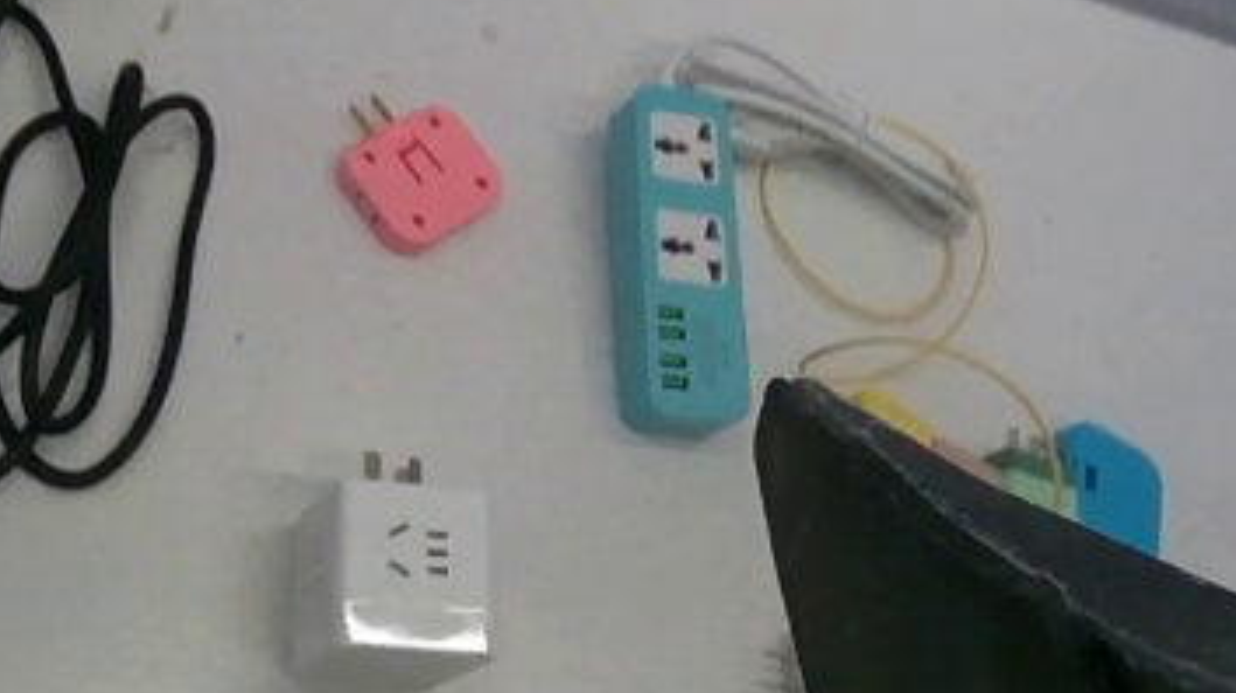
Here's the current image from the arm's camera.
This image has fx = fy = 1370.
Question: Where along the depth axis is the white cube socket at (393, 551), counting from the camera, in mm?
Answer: 470 mm

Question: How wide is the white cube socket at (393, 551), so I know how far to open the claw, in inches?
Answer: 2.8 in

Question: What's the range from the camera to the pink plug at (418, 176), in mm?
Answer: 604 mm

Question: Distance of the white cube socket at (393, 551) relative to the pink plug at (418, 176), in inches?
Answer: 7.3 in

